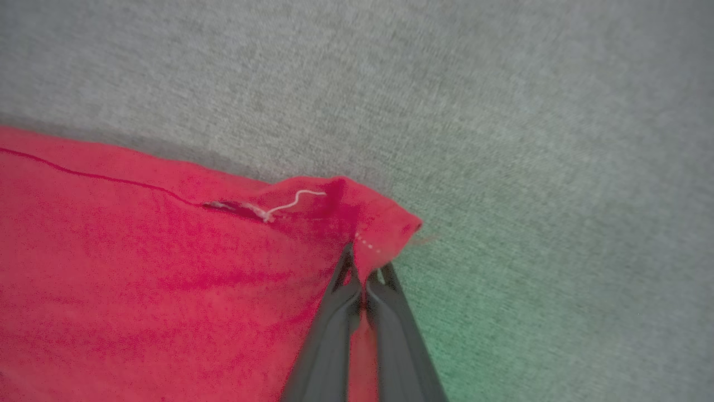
Looking through the camera, pixel <456, 110> is about 4.2 inches away.
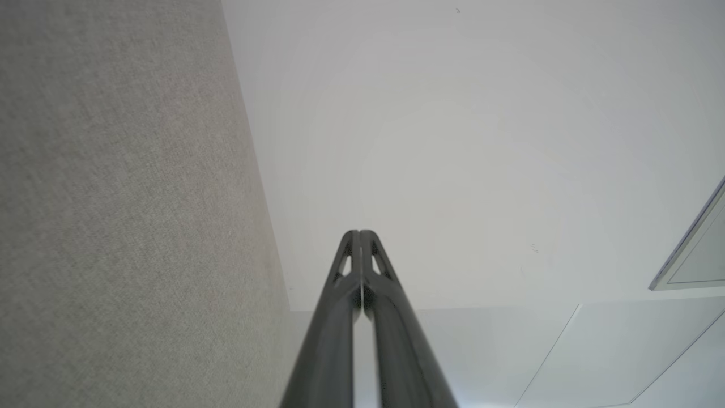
Looking through the camera, pixel <153, 254> is about 7.5 inches away.
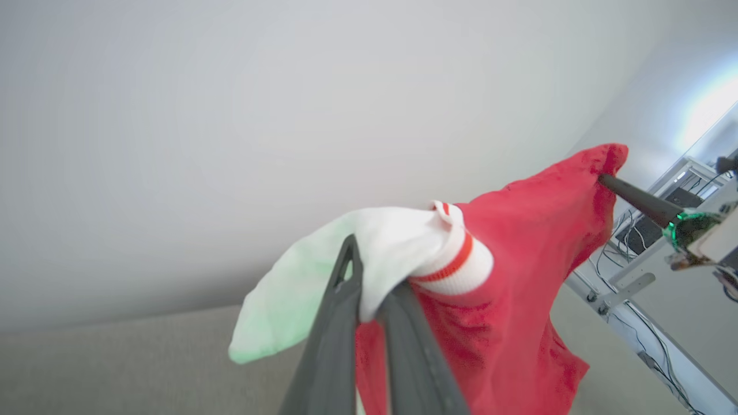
Looking through the camera, pixel <91, 34> is about 8.1 inches away.
